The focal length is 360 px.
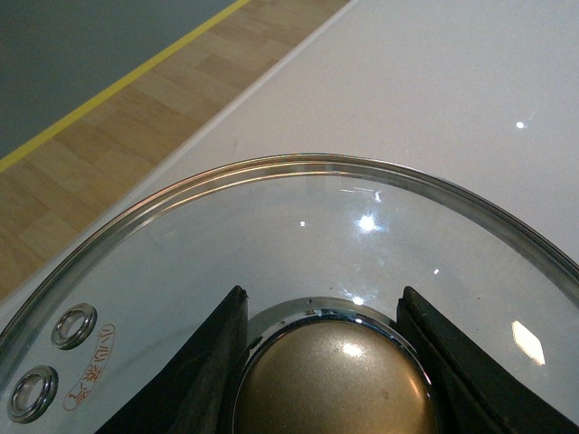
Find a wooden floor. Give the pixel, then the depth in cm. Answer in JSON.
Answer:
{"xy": [137, 117], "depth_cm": 138.3}

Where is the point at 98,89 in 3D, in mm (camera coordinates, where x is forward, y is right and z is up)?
(1446, -769, 533)

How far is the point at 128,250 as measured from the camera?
0.176m

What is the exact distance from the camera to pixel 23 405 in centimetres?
13.2

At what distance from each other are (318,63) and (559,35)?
266mm

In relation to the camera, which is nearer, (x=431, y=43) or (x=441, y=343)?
(x=441, y=343)

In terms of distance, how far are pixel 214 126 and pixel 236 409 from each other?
0.875ft

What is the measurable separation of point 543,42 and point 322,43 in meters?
0.234

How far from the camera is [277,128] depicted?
0.301 meters

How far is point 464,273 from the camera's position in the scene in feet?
0.575

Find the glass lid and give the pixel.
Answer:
(272, 235)

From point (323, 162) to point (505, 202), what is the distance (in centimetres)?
16.2

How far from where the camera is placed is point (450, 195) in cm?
17.6

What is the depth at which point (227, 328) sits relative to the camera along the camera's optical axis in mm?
78

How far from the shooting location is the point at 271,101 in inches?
12.57

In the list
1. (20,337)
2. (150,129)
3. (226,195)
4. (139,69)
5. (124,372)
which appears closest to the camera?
(20,337)

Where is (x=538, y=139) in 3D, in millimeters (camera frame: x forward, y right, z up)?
(300, 210, 69)

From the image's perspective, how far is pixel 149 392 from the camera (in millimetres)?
63

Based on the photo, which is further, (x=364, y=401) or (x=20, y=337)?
(x=20, y=337)
